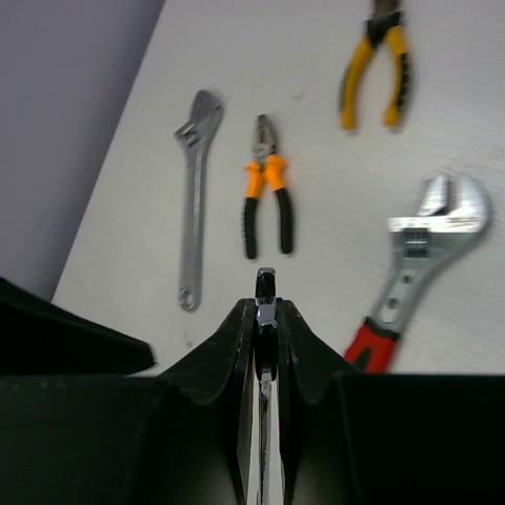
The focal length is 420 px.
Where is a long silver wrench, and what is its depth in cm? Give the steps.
Pixel: (195, 136)
Edge pixels: (177, 299), (202, 91)
Size in the image = √((202 - 177)² + (299 - 91)²) = 209 px
Physical size ≈ 23.2 cm
Depth = focal length × physical size / size in the image = 420 × 23.2 / 209 = 46.6 cm
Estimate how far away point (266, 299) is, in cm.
12.7
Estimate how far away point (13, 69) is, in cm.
50.0
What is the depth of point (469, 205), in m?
0.287
